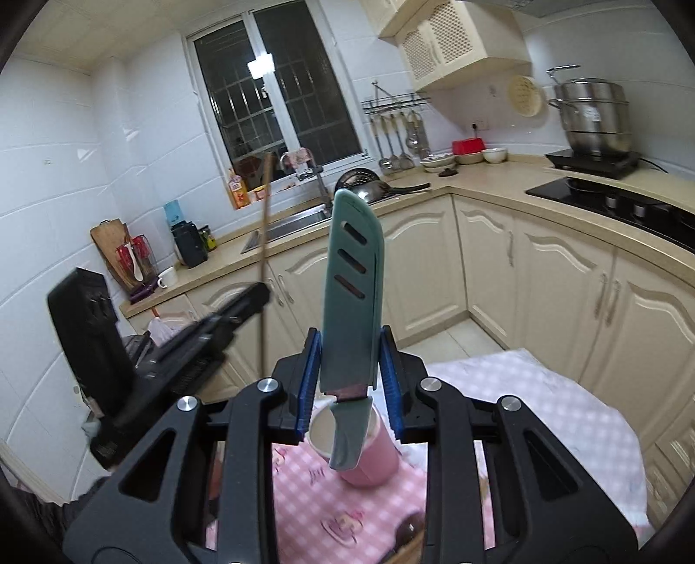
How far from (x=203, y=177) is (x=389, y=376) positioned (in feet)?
5.547

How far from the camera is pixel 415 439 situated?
0.207 ft

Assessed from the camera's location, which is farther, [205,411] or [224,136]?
[224,136]

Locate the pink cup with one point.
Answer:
[369,450]

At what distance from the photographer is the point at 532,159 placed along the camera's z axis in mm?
1111

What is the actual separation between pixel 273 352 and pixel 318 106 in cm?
147.2

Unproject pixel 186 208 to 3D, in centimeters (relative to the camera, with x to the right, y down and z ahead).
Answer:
(-101.0, -36.6, 140.6)

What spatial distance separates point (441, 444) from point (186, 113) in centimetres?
184.3

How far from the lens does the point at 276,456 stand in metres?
0.323

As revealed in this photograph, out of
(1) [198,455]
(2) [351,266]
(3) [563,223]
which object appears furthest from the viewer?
(3) [563,223]

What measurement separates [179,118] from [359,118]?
1.147 m

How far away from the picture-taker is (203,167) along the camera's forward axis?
1.371 meters

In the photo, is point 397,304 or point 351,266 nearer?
point 351,266

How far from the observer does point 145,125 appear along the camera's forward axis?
1.135m

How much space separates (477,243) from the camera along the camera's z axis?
108.2 cm

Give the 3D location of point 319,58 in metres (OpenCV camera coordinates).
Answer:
(-0.197, -1.342, 1.335)

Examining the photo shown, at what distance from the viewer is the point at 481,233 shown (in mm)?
1014

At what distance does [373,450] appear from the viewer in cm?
22.1
